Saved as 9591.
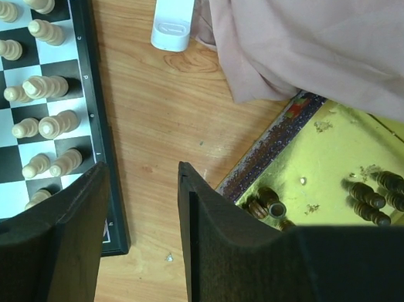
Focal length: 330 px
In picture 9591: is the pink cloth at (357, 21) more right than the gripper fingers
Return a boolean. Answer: True
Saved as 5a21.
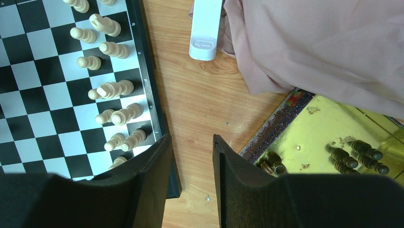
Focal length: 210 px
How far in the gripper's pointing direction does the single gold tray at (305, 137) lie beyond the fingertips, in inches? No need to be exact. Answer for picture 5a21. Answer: The single gold tray at (305, 137) is 2 inches ahead.
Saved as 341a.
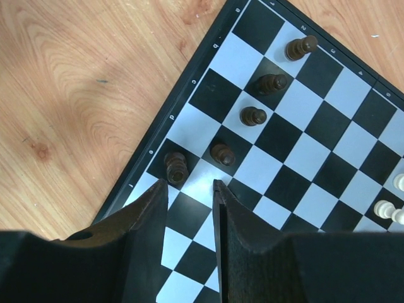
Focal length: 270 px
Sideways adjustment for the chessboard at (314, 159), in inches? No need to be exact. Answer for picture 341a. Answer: It comes to 4 inches to the right.
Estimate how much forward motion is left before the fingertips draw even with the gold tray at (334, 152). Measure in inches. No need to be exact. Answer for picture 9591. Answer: The gold tray at (334, 152) is 3 inches ahead.
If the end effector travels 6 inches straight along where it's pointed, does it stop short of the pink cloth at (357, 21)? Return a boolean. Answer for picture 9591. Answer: False
